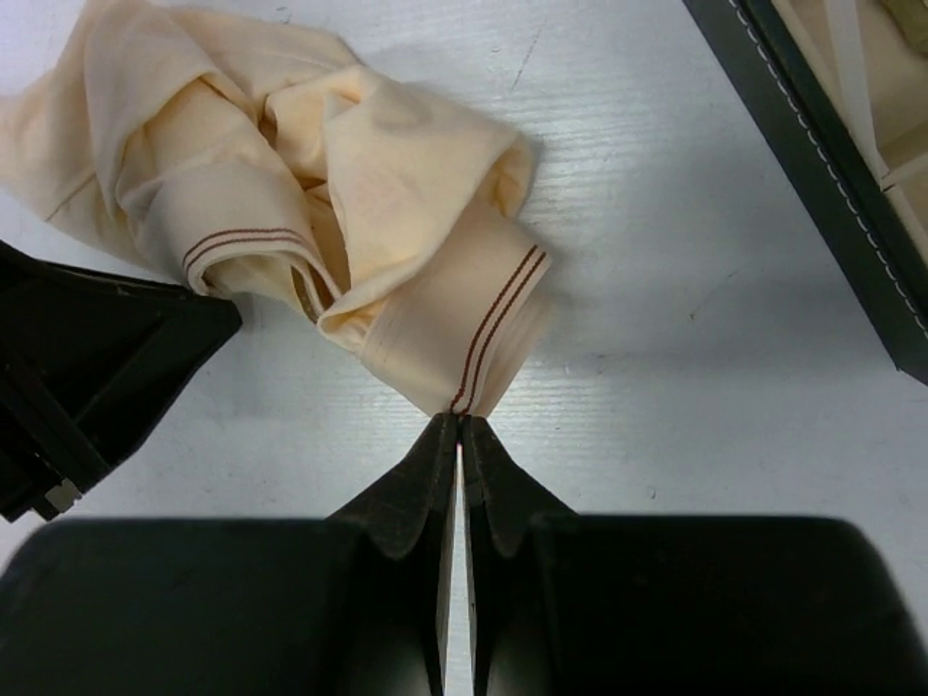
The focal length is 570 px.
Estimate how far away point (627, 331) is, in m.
0.20
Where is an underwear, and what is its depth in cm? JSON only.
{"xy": [379, 190], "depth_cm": 16.7}
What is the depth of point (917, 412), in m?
0.18
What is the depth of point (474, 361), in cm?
16.6
